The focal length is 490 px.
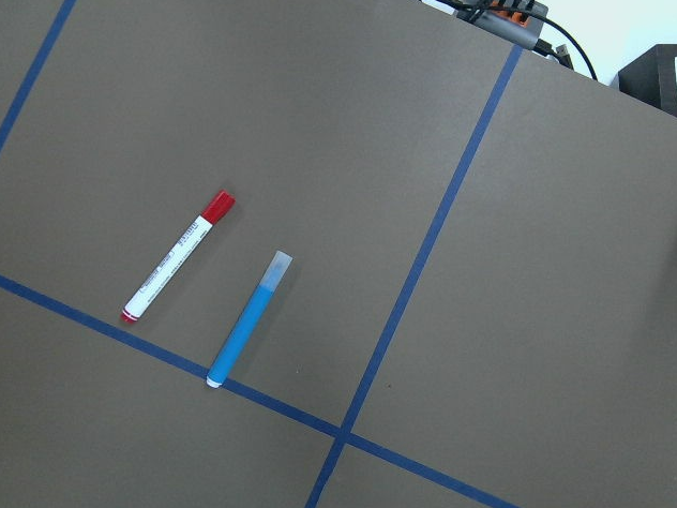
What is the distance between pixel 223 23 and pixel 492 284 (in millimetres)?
352

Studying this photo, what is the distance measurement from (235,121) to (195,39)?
8.7cm

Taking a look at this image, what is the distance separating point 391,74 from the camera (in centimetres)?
46.7

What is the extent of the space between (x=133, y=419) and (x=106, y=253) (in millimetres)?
151

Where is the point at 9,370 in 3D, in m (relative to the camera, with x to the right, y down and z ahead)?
(-0.293, 0.104, 0.439)

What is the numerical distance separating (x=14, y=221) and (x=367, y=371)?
348mm

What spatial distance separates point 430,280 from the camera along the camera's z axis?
1.501ft

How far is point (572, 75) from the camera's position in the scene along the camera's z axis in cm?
47.2

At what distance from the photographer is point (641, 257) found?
1.526 ft

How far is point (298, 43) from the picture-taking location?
0.465 meters

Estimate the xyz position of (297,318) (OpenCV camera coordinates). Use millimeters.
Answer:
(-38, 59, 452)

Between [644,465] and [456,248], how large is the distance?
265 mm

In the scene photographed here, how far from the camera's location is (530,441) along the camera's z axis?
17.83 inches

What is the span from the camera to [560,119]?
0.469m

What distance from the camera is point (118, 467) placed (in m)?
0.439

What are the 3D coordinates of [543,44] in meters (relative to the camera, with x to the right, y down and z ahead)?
(0.228, -0.233, 0.547)

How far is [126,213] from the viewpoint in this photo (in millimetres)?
451

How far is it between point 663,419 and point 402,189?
0.324m
